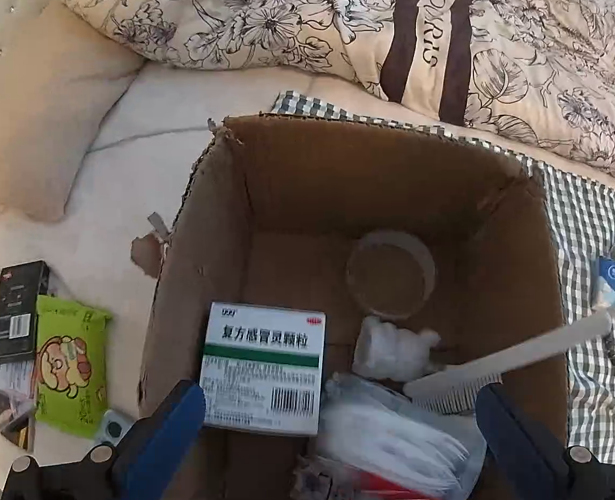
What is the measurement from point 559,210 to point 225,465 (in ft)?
1.556

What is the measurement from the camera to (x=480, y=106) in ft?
1.205

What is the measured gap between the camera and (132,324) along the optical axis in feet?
0.975

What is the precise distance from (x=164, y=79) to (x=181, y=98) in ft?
0.241

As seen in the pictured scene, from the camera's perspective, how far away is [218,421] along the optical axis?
0.558 feet

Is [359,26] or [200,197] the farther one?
[359,26]

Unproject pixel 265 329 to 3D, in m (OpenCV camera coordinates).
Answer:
(-0.026, 0.047, 0.194)

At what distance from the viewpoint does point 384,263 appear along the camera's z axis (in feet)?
0.968

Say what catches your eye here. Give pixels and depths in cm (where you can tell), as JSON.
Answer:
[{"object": "cardboard box", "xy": [299, 175], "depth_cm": 23.3}, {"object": "black packet", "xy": [16, 309]}, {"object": "green snack packet", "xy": [68, 368], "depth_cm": 24.4}, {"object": "white comb", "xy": [503, 360], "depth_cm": 16.7}, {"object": "clear plastic bag", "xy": [395, 449]}]

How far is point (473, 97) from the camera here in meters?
0.363

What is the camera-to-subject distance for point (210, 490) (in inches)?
7.76

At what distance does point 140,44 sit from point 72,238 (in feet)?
1.017

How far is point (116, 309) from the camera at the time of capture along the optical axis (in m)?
0.304

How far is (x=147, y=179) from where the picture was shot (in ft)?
1.194

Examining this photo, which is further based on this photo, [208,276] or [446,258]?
[446,258]

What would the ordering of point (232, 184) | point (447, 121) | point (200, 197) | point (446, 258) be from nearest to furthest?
point (200, 197) < point (232, 184) < point (446, 258) < point (447, 121)

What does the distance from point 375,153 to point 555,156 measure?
361 mm

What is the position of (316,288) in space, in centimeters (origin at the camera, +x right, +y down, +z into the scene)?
(0.8, 3.5, 29.3)
